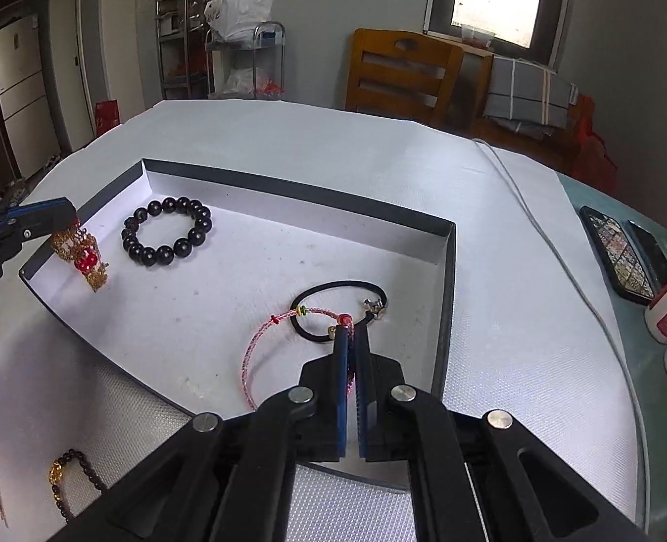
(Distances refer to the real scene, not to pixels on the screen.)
Judging from the image, how far is pixel <414, 334> from pixel <211, 280>?
140 mm
Tell me if pixel <192, 263> is nearer to the camera than 500 mm.
yep
Say how far pixel <417, 47> is from pixel <192, 263>.
1069 mm
distance from camera to pixel <417, 47>?
827 mm
Checking: how far is pixel <555, 285> from my camera right now?
215 mm
How far from pixel <121, 301> is pixel <130, 428>?
94 mm
